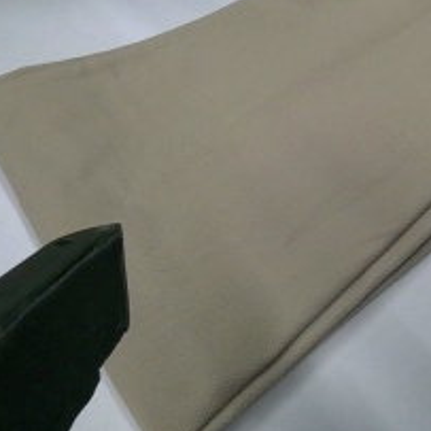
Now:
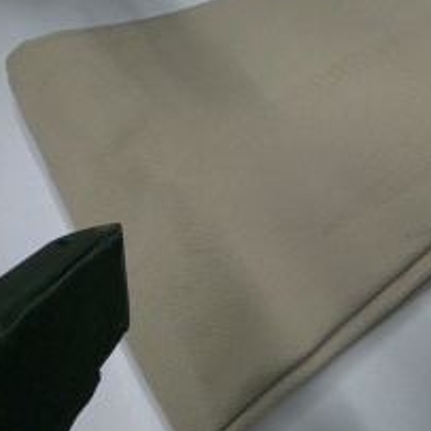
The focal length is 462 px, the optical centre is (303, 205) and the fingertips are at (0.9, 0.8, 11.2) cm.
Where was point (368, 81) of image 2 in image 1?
[322, 99]
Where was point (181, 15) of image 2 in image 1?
[142, 46]
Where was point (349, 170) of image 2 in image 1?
[307, 183]
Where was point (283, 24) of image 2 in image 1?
[240, 49]
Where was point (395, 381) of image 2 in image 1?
[358, 378]
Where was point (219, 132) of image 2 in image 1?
[183, 154]
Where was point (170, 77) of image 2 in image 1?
[134, 105]
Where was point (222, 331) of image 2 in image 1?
[191, 342]
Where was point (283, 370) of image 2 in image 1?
[250, 375]
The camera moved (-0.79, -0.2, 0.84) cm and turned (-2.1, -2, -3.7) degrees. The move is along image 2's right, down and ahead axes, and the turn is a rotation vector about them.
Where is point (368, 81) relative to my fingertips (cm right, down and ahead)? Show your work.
Same point in image 1: (322, 99)
Lens distortion: small
Without the rotation = (322, 99) rotated by (2.1, 2, 3.7) degrees = (346, 83)
Disparity in x = 346 - 368 = -22 px
Pixels from centre = 346 - 303 = 43 px
Depth = (focal length * move right - pixels from centre * move ahead) / disparity = (462 * (-0.79) - 43 * 0.84) / (-22) = (-364.98 - 36.12) / (-22) = -401.1 / (-22) = 18.2 cm
Right of the camera = (x - centre x) * depth / focal length = (368 - 303) * 18.2 / 462 = 2.6 cm
Down from the camera = (y - centre y) * depth / focal length = (81 - 205) * 18.2 / 462 = -4.9 cm
From the fingertips = (right, down, depth) - fingertips = (2.6, -4.9, 18.2) - (0.9, 0.8, 11.2) = (1.7, -5.7, 7.0) cm
Would the fingertips close on that exact spot? no
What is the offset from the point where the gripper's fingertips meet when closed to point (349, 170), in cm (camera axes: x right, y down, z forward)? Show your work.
Same point in image 1: (307, 183)
Lens distortion: small
Without the rotation = (307, 183) rotated by (2.1, 2, 3.7) degrees = (325, 167)
Disparity in x = 325 - 349 = -24 px
Pixels from centre = 325 - 303 = 22 px
Depth = (focal length * move right - pixels from centre * move ahead) / disparity = (462 * (-0.79) - 22 * 0.84) / (-24) = (-364.98 - 18.48) / (-24) = -383.46 / (-24) = 16.0 cm
Right of the camera = (x - centre x) * depth / focal length = (349 - 303) * 16.0 / 462 = 1.6 cm
Down from the camera = (y - centre y) * depth / focal length = (170 - 205) * 16.0 / 462 = -1.2 cm
From the fingertips = (right, down, depth) - fingertips = (1.6, -1.2, 16.0) - (0.9, 0.8, 11.2) = (0.7, -2.0, 4.8) cm
Would the fingertips close on that exact spot? no
